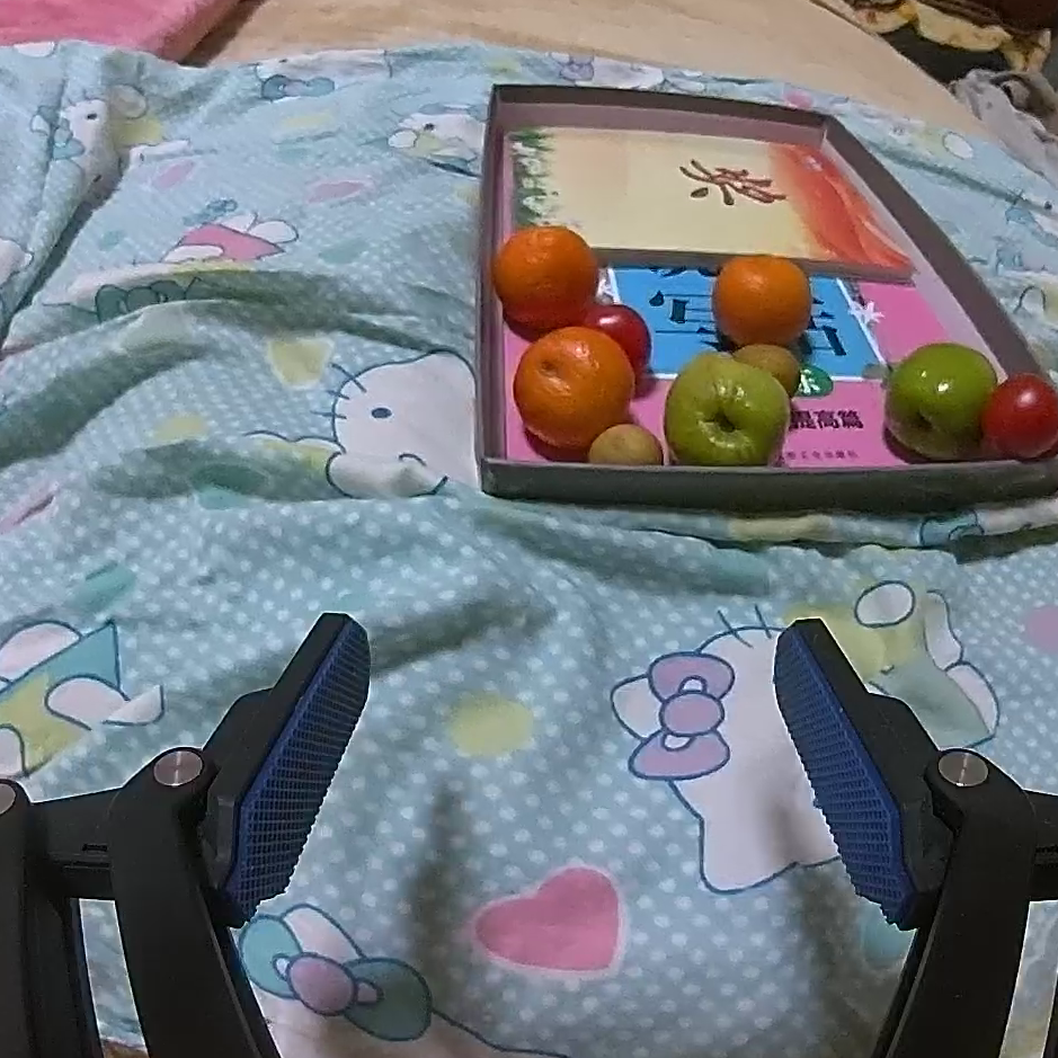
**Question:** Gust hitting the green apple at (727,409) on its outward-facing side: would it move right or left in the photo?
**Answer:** left

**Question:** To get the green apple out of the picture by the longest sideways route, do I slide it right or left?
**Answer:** left

